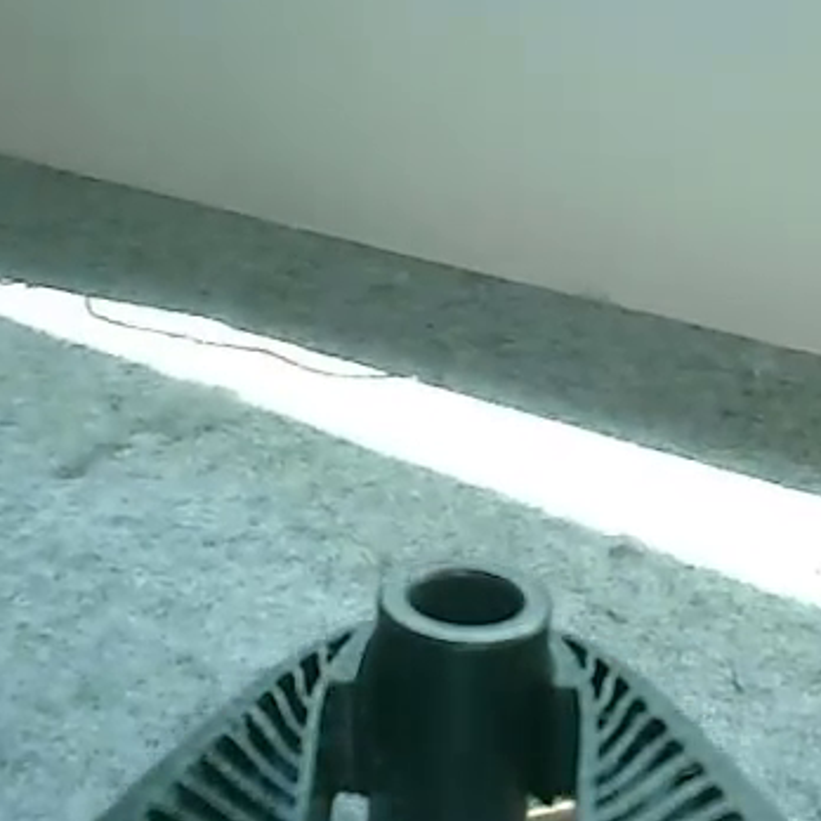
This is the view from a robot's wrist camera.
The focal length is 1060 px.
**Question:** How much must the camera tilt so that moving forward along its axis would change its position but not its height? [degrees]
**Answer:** 31

